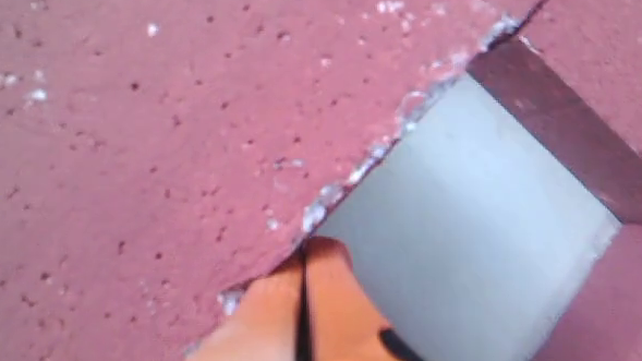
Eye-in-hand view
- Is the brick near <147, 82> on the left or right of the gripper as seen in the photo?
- Left
